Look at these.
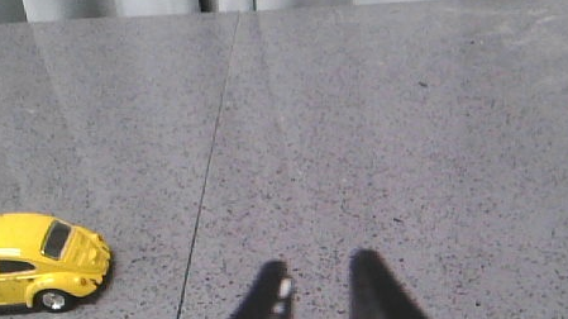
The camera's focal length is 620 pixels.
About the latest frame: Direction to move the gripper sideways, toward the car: left.
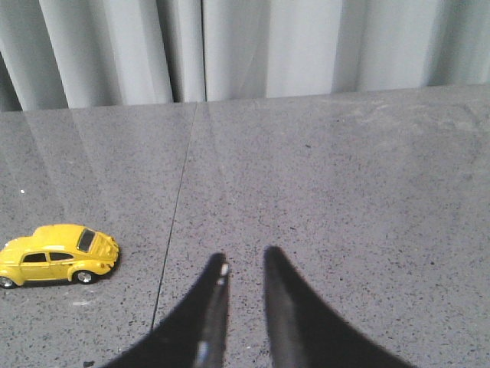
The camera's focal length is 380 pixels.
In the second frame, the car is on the left.
